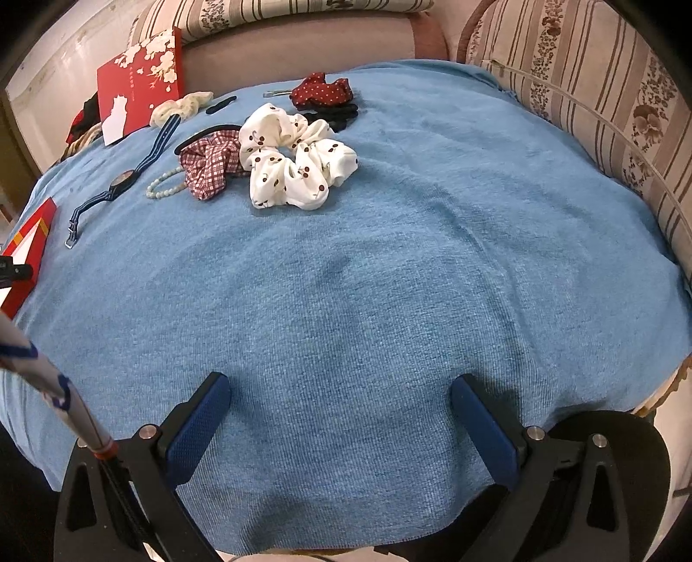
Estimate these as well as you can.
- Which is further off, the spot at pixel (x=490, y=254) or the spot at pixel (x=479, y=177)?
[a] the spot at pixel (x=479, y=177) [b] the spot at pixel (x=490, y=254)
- [a] the spot at pixel (x=479, y=177)
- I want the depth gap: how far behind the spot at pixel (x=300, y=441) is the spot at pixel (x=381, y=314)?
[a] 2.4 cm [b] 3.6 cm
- [a] 2.4 cm
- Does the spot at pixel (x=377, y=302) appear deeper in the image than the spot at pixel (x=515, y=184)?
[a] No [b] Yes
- [a] No
